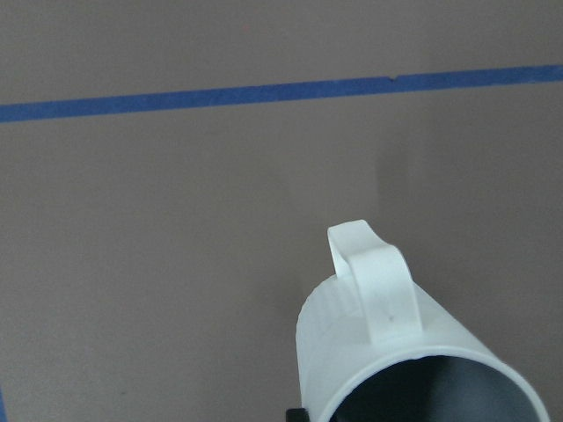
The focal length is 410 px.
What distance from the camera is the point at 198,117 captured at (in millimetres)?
242

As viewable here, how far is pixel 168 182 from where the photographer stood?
247mm

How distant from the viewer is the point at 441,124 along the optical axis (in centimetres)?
24.6

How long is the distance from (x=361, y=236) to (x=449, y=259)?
0.093 m

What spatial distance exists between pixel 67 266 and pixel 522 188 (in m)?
0.285

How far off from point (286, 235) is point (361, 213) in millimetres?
48

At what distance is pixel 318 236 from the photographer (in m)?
0.254

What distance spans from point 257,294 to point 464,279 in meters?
0.132

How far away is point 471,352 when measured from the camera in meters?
0.164

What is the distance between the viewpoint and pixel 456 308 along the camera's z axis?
263 millimetres

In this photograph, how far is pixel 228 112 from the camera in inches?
9.52

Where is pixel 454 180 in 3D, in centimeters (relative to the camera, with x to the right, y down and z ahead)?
(10.6, -2.0, 25.1)

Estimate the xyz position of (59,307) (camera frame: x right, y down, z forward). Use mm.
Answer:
(-140, 59, 257)

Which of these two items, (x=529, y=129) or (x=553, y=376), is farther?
(x=553, y=376)

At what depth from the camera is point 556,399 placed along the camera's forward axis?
0.898 feet

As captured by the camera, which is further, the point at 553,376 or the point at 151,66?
the point at 553,376

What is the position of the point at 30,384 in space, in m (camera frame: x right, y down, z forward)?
(-0.163, 0.111, 0.264)

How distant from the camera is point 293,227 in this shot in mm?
253

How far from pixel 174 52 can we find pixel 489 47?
184 millimetres

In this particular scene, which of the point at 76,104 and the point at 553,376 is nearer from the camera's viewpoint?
the point at 76,104

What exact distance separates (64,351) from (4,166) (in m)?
0.120
